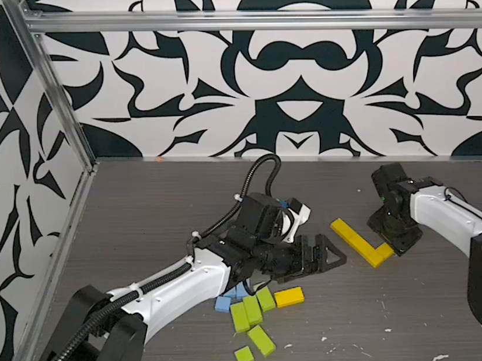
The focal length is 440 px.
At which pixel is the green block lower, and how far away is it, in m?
(257, 335), 0.902 m
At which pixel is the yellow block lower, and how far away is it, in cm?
(283, 298), 95.7 cm
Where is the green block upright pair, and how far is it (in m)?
(245, 314), 0.931 m
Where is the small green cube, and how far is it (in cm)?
(243, 354), 88.0 cm
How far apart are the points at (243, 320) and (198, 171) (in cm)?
48.1
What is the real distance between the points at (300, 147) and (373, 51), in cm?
33.5
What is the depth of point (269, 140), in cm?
122.9
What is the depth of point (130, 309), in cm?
48.7
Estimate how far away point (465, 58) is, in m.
1.034
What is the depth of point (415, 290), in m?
0.987
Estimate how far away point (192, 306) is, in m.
0.595
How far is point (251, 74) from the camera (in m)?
1.071
